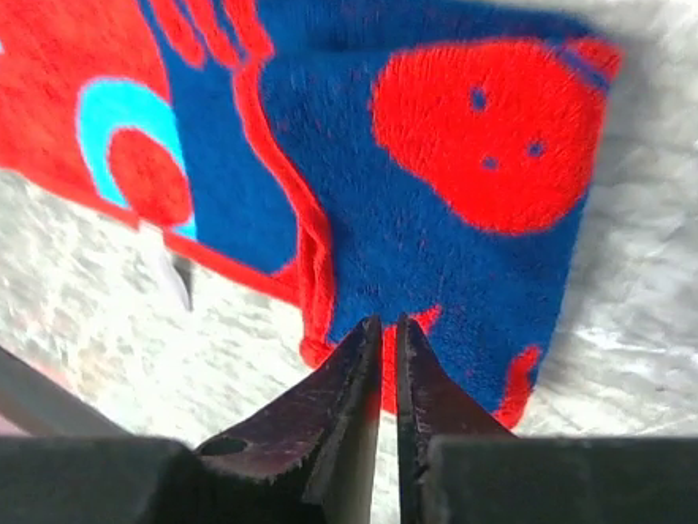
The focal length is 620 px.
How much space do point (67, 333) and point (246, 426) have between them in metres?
0.363

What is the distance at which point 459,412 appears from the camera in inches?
3.44

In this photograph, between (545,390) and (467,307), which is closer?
(467,307)

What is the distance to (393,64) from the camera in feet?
0.496

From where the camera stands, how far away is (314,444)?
78 millimetres

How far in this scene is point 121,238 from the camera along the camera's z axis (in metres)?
0.306

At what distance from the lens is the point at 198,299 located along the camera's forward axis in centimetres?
30.0

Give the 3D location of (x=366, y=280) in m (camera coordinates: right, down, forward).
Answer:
(0.006, 0.006, 0.200)

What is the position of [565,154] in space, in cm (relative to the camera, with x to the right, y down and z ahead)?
(5.1, -2.5, 14.1)

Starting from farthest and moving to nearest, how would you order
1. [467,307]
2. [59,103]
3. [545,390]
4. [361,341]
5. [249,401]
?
[249,401] > [59,103] > [545,390] > [467,307] > [361,341]

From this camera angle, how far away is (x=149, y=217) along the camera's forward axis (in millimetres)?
269

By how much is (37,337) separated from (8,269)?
0.063 m

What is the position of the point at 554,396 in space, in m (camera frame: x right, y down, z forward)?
(0.071, 0.046, 0.209)

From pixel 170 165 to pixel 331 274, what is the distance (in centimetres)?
8.1

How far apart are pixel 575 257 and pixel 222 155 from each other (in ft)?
0.405

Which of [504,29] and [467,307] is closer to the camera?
[504,29]

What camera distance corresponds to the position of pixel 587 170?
14.2 centimetres

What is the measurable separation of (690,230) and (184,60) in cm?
15.8

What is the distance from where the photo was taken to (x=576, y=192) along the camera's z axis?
0.147 m

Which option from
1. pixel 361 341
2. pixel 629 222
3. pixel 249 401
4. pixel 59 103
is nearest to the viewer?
pixel 361 341

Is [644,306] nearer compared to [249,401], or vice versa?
[644,306]

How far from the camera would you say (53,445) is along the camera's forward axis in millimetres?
36

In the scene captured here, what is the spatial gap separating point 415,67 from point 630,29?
50mm
